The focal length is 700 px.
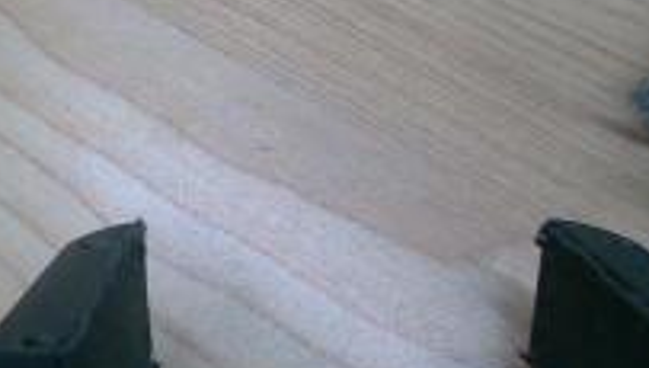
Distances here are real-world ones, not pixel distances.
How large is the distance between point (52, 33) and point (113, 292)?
0.273 ft

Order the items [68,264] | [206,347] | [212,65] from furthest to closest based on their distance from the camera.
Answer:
[212,65] → [206,347] → [68,264]

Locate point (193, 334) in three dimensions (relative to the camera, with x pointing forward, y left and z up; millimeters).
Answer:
(110, 21, -24)

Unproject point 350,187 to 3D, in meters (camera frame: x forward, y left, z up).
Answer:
(0.122, -0.004, -0.001)

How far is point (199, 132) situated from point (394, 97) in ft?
0.12

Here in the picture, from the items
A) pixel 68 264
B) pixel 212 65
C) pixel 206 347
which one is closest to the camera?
pixel 68 264

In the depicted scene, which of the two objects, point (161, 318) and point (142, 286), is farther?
point (161, 318)

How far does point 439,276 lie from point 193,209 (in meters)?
0.04

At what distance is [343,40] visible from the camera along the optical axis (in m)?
0.14

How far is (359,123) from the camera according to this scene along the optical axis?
0.13m

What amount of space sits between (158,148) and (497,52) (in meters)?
0.07

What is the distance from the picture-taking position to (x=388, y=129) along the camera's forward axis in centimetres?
12.8

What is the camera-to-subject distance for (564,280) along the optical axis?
0.09 meters

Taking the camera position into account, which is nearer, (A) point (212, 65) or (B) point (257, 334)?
(B) point (257, 334)

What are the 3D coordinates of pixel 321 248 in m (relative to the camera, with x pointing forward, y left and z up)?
(0.117, 0.001, -0.011)

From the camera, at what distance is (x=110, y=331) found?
0.245 ft

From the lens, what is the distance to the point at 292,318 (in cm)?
11.1

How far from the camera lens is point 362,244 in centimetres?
11.7

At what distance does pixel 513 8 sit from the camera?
141 mm

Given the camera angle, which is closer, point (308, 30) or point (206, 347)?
point (206, 347)

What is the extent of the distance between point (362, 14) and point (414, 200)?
0.138 ft

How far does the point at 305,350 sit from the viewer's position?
109 millimetres
